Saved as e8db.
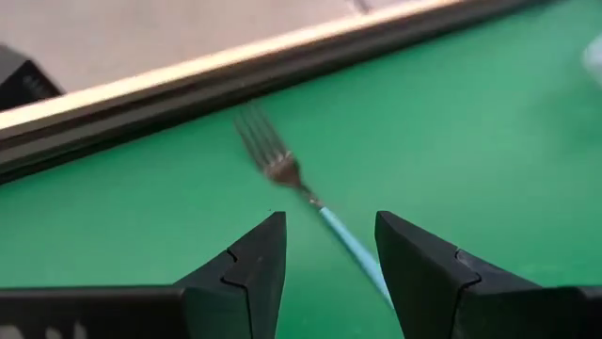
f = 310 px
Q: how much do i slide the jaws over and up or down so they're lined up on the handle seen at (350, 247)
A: About 0.017 m to the right and 0.048 m down.
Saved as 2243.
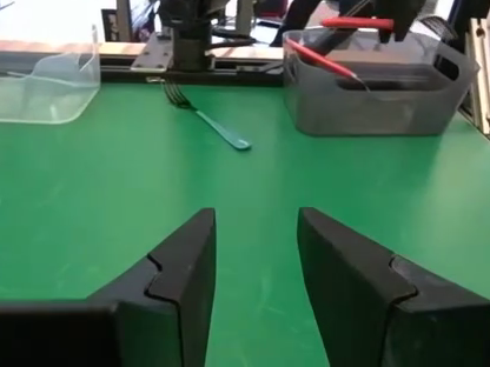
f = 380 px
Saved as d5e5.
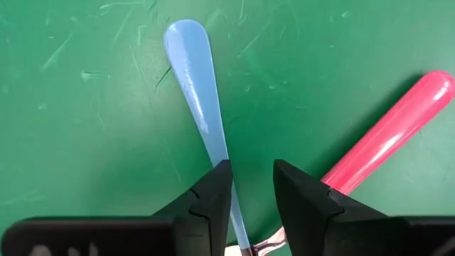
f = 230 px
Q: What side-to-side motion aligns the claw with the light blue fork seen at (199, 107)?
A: 0.024 m to the left, more or less.
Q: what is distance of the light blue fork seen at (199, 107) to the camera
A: I'd estimate 0.103 m.
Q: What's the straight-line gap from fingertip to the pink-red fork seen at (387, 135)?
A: Distance is 0.065 m.
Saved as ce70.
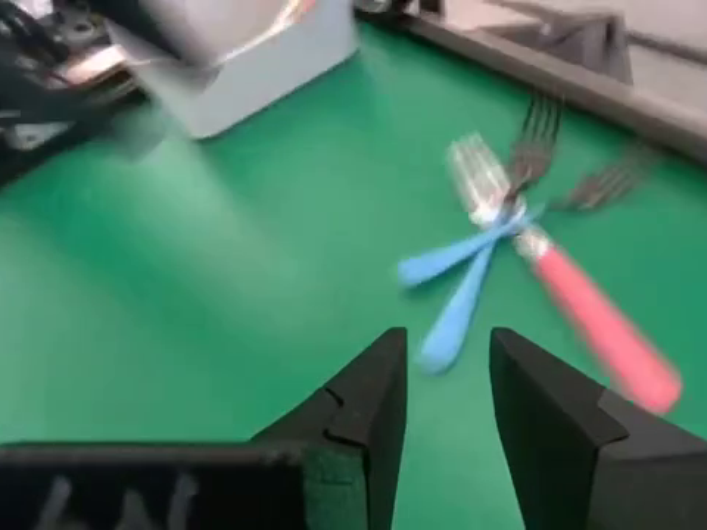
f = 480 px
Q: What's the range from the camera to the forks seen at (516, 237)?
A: Roughly 0.293 m.
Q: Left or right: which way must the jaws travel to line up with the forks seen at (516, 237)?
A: Pretty sure it's right.
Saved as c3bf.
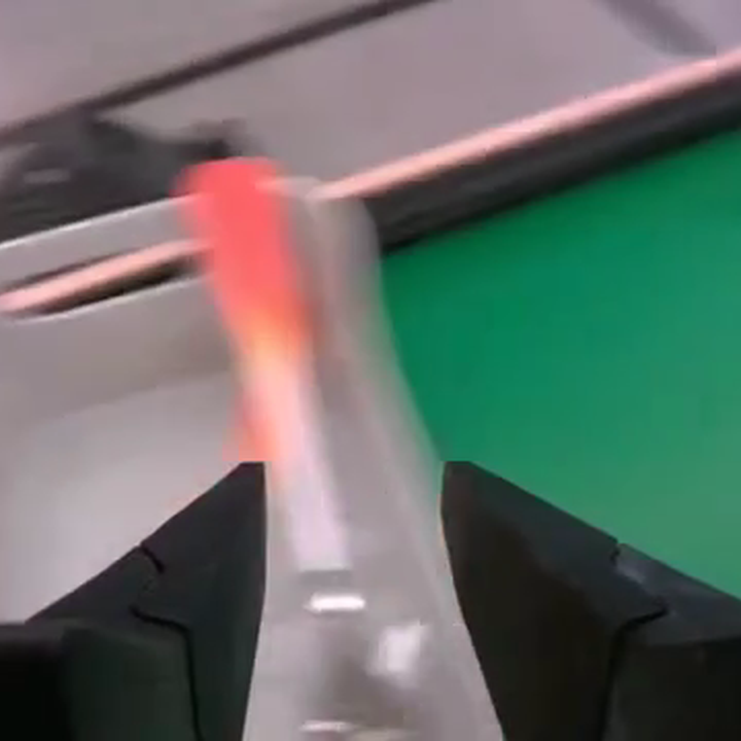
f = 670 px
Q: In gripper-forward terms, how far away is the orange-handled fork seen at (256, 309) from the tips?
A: Roughly 0.078 m.
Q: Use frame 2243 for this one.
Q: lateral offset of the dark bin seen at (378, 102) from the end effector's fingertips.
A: I'd say 0.156 m to the right.
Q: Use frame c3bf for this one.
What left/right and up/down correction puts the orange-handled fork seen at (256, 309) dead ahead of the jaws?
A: Shift it 0.021 m to the left and 0.011 m up.
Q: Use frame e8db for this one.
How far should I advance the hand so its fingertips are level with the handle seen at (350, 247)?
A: Estimated 0.058 m.
